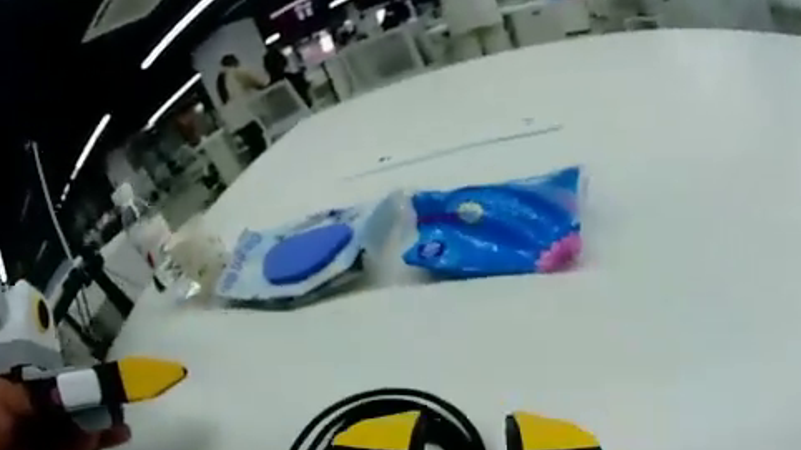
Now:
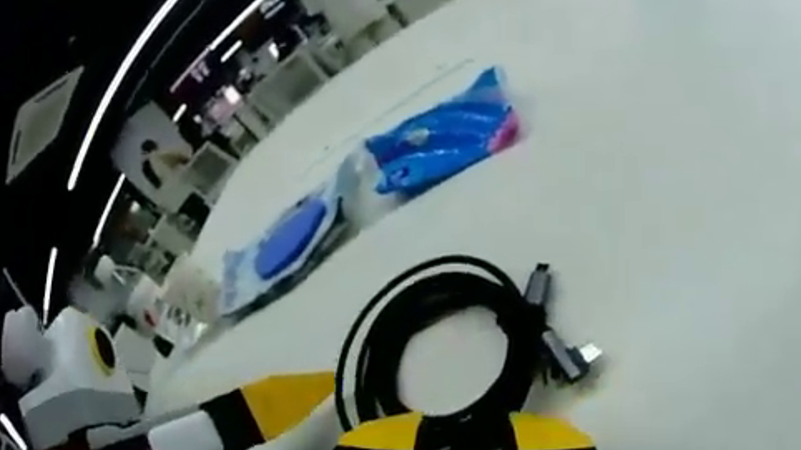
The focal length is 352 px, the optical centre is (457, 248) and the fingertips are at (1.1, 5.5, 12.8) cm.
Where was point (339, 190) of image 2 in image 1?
[366, 237]
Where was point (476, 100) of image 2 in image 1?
[546, 197]
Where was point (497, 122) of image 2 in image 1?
[559, 234]
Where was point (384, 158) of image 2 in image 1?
[427, 218]
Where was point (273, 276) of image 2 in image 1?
[276, 285]
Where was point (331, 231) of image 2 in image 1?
[344, 275]
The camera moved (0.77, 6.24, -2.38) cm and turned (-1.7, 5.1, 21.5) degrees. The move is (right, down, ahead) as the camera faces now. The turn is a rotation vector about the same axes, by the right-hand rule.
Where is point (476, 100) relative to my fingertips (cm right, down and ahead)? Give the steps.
Same point in image 1: (546, 197)
Lens distortion: too large to triangulate
Estimated depth ≈ 27.3 cm
Right of the camera ≈ 1.5 cm
Down from the camera ≈ -12.3 cm
From the fingertips = (right, down, depth) - fingertips = (1.5, -12.3, 27.3) - (1.1, 5.5, 12.8) = (0.4, -17.8, 14.5) cm
Would closing now pinch that exact spot? no
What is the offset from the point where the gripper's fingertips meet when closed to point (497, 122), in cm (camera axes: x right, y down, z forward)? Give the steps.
Same point in image 1: (559, 234)
Lens distortion: too large to triangulate
Estimated depth ≈ 26.2 cm
Right of the camera ≈ 3.2 cm
Down from the camera ≈ -10.0 cm
From the fingertips = (right, down, depth) - fingertips = (3.2, -10.0, 26.2) - (1.1, 5.5, 12.8) = (2.1, -15.5, 13.4) cm
Would closing now pinch that exact spot? no
